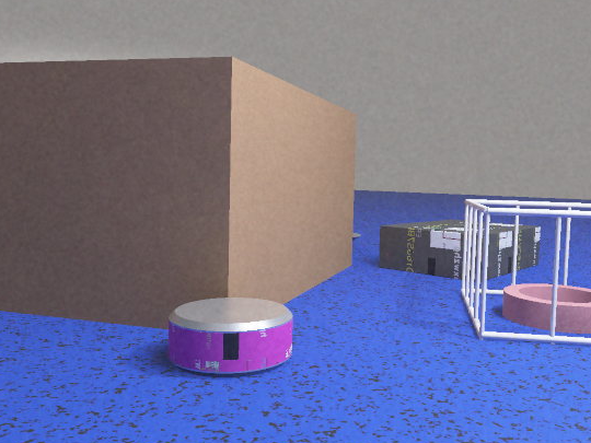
the box @ (445, 248) depth value (centimetres):
74
the can @ (230, 337) distance from viewpoint (centimetres):
36
point (130, 280) camera distance (centimetres):
49
front-most of point (220, 237), point (294, 104):
point (220, 237)
depth reading for point (114, 113) (centimetres):
48
distance from camera to point (60, 226) (centimetres):
51
depth to point (368, 241) (centimetres):
116
3D dist the box @ (445, 248) to the can @ (230, 337) (centimetres):
45
